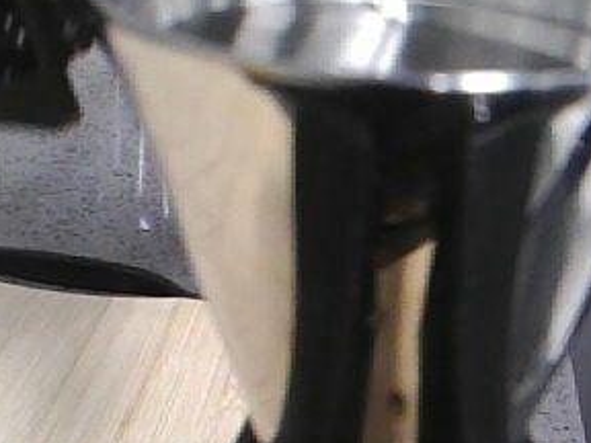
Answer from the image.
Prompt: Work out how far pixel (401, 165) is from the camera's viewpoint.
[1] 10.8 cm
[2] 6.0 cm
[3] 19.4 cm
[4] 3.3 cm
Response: 2

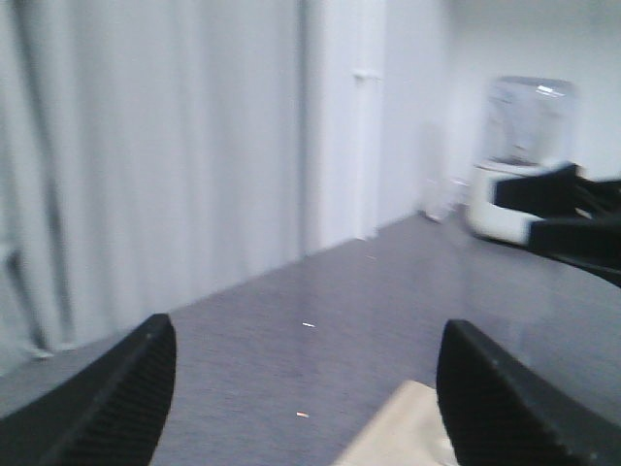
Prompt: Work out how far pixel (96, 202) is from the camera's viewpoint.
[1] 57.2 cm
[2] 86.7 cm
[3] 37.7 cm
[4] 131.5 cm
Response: 1

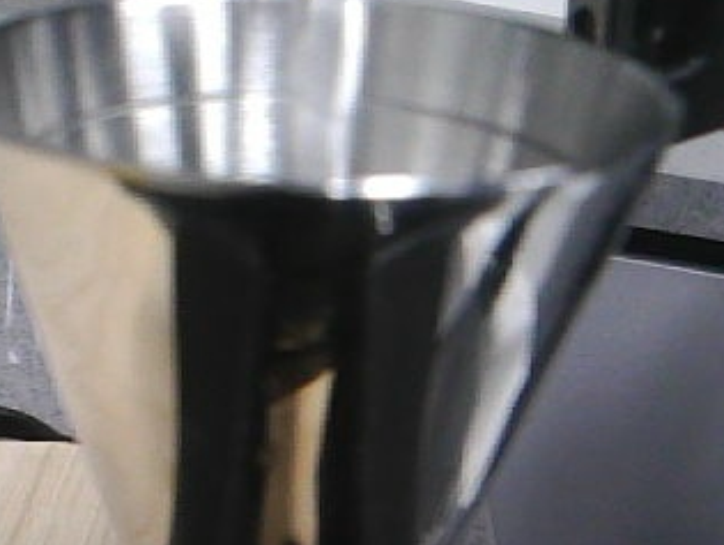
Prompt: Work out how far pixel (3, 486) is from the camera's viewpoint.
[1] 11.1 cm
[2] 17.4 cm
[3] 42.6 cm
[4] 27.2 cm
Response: 4

